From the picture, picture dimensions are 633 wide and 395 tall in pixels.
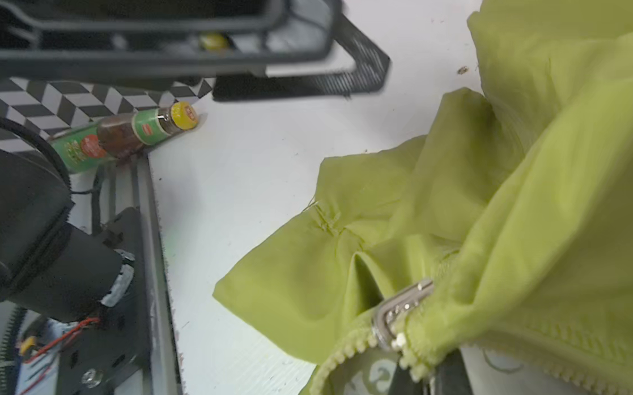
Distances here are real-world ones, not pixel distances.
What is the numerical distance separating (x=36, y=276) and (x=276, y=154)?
0.644ft

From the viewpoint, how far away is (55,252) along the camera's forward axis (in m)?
0.348

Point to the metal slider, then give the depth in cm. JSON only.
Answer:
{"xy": [396, 308], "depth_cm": 9.4}

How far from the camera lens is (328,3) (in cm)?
9.1

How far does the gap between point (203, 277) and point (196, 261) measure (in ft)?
0.071

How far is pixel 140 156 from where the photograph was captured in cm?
55.7

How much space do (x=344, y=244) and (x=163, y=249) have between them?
21.9 centimetres

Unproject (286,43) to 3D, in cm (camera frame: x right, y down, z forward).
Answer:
(-0.7, -3.6, 9.5)

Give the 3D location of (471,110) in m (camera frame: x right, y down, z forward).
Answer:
(0.107, -0.056, 0.241)

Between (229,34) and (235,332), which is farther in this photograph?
(235,332)

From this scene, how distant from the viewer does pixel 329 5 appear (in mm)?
91

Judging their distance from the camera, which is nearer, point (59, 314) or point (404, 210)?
point (404, 210)

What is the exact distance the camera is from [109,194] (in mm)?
525

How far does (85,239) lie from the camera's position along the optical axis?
36.9 cm

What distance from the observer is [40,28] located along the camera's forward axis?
10.0 cm

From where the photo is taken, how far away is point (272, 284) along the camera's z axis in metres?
0.249

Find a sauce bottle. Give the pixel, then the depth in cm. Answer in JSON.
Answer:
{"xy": [130, 133], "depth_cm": 53.8}

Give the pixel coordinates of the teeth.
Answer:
[600, 381]

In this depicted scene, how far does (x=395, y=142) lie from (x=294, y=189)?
10.0 centimetres

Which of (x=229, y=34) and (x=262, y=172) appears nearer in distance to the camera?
(x=229, y=34)
